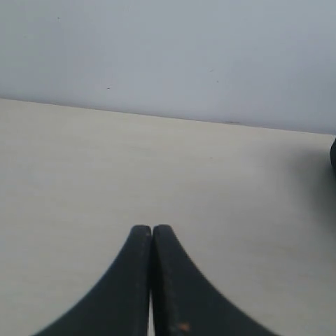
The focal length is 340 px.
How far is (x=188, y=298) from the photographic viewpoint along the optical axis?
0.249ft

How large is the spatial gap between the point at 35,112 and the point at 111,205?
0.283 metres

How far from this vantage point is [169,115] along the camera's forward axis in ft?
2.172

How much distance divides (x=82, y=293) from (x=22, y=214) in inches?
5.31

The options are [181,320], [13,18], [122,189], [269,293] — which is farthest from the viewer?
[13,18]

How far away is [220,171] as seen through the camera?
1.666 feet

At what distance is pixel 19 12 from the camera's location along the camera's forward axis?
1.819 ft

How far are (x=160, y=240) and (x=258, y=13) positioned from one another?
55.4 cm

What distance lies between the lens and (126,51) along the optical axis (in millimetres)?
594

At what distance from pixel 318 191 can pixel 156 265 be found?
443mm

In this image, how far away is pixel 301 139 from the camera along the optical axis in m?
0.636

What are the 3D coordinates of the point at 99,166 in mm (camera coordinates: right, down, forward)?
(-95, -2, 474)

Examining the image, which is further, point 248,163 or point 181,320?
point 248,163

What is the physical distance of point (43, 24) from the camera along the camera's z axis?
22.27 inches

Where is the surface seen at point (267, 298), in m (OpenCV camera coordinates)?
(0.089, 0.118, 0.326)

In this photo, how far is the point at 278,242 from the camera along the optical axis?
393 mm

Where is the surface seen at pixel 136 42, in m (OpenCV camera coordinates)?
(-0.055, -0.215, 0.585)

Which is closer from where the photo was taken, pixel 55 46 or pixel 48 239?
pixel 48 239

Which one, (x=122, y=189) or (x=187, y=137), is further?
(x=187, y=137)

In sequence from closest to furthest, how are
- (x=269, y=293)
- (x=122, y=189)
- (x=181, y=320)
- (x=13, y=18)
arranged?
(x=181, y=320)
(x=269, y=293)
(x=122, y=189)
(x=13, y=18)

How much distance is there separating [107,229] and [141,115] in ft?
1.041

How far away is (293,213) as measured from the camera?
0.440 metres

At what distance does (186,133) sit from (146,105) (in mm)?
105
